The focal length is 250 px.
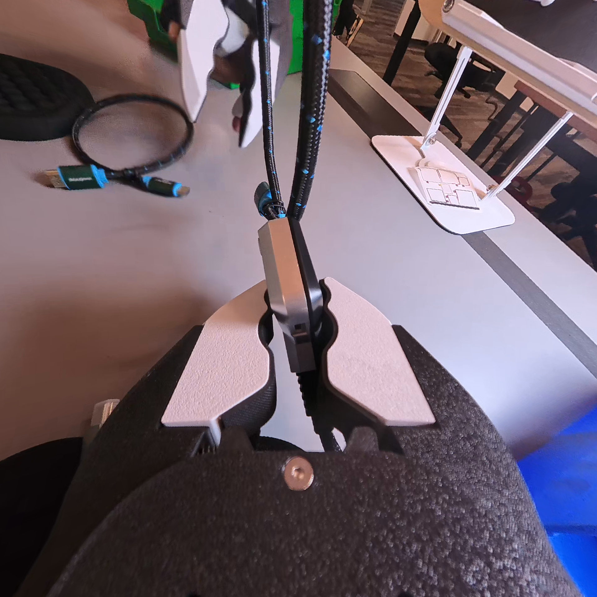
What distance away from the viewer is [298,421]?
177 millimetres

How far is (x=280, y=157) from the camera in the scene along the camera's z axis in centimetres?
33.4

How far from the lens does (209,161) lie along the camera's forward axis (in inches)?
11.70

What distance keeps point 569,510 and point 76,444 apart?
0.253 meters

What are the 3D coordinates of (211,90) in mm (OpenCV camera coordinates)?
(-133, -318, 383)

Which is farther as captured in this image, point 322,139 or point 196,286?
point 322,139

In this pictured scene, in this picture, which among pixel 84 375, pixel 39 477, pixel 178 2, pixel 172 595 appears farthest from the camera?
pixel 178 2

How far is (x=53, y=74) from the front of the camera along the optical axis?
0.918 feet

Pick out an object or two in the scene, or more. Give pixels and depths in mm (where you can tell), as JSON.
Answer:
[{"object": "desk", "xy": [129, 258], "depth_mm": 211}, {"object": "looped cable", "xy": [129, 155]}, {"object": "silver-and-black adapter", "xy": [284, 268], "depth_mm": 88}]

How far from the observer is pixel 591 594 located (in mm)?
165

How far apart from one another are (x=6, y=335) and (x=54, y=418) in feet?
0.223

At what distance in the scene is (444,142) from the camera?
0.484 metres

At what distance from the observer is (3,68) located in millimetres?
264

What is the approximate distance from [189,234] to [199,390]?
8.00 inches

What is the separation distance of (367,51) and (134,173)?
14.508 feet

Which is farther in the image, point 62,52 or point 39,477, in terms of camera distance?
point 62,52

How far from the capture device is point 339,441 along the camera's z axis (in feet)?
0.578

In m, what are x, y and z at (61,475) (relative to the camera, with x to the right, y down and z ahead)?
(-0.118, 0.088, 0.125)
